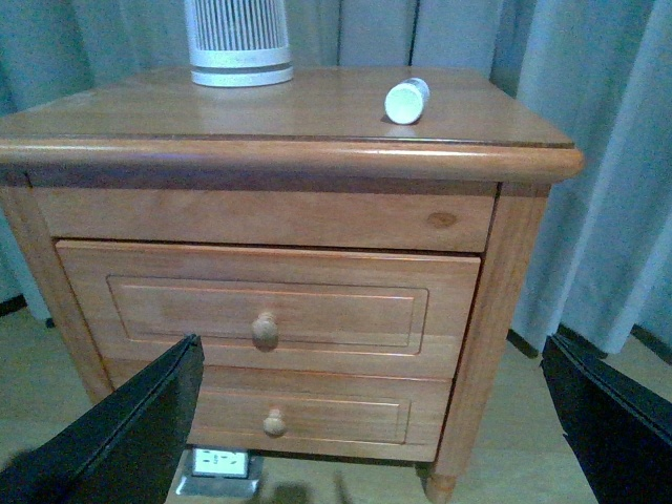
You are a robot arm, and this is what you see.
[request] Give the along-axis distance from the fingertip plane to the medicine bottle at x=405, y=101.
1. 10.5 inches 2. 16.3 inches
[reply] 1
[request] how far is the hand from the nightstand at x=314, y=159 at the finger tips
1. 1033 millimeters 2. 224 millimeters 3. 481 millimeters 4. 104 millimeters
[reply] 2
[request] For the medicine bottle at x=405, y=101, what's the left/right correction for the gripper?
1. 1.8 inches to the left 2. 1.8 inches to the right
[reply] 2
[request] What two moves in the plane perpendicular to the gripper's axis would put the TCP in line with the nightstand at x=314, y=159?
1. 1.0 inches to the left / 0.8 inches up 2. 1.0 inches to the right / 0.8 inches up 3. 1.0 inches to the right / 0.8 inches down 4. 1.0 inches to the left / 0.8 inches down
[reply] 4
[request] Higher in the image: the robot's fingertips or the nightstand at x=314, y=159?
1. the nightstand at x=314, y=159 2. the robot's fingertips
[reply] 1
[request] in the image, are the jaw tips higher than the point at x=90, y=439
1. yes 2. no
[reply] 1
